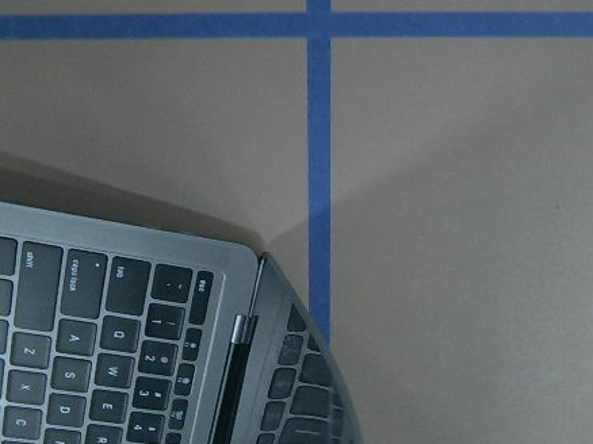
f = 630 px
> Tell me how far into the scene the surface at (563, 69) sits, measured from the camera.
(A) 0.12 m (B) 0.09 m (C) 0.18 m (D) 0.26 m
D
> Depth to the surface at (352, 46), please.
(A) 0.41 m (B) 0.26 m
B
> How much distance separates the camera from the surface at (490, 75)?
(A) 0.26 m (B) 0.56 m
A
